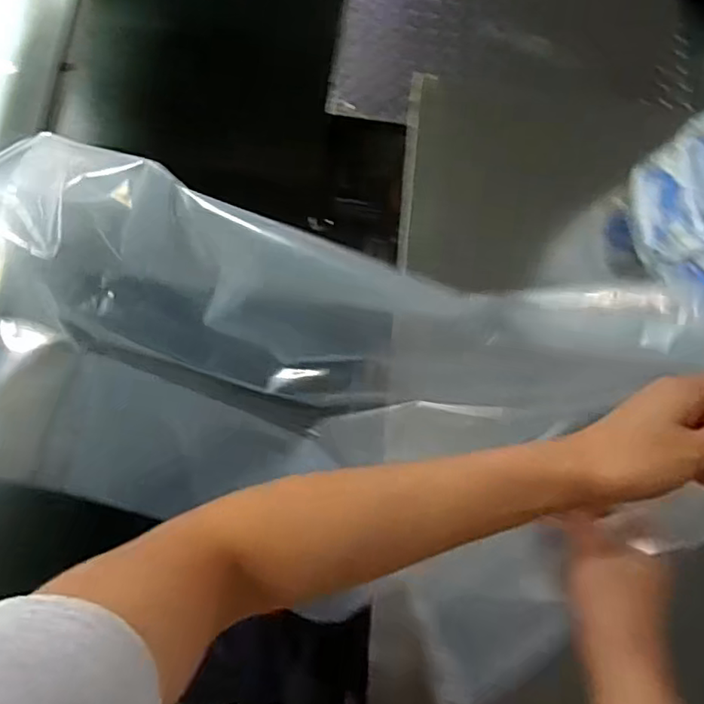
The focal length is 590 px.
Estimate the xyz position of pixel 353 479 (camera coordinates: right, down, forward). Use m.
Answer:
(-0.002, 0.071, 0.363)

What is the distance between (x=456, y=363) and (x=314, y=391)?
12.6 cm

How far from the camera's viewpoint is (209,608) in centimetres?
32.5

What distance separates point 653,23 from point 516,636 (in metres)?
1.24

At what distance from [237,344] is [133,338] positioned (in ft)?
0.32

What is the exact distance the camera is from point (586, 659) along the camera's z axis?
0.44 meters

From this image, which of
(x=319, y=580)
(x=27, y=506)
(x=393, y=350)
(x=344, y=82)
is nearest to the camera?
(x=319, y=580)

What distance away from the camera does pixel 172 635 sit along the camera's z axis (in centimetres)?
30.8

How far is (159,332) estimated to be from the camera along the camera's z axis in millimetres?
531

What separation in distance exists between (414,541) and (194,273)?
28.4cm

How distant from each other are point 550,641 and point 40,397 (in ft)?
1.55

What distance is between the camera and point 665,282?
0.73m

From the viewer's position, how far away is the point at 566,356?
49.5cm

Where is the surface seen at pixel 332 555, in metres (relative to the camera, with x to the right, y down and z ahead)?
(-0.014, 0.111, 0.359)

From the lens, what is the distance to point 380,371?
1.757 feet

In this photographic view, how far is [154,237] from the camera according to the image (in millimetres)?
501

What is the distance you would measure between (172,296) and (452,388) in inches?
10.23

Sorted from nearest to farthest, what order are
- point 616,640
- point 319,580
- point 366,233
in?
point 319,580 → point 616,640 → point 366,233

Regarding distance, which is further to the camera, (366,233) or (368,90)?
(366,233)

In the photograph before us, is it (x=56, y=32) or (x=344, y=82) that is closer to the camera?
(x=56, y=32)

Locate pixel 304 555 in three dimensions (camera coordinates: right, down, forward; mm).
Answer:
(-29, 110, 354)

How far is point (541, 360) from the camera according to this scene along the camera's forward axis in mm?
506
